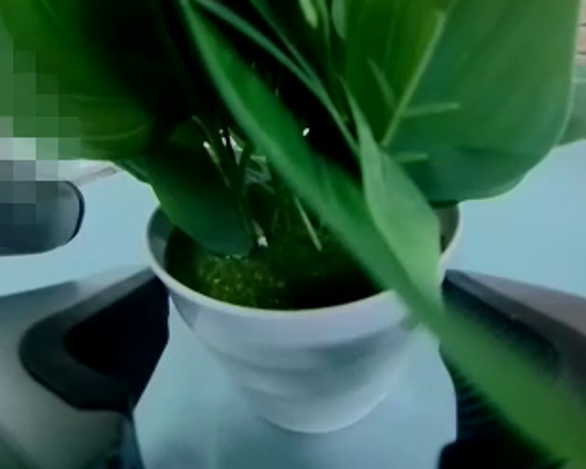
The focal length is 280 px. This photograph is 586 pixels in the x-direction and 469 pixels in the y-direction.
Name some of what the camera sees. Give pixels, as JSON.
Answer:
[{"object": "small white pot", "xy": [300, 347]}]

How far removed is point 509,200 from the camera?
0.860ft

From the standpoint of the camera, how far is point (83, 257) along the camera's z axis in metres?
0.236

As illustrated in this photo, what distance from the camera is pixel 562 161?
1.067 ft

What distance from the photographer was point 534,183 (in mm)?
282

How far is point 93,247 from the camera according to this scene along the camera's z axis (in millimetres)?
249

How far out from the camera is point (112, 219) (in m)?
0.295
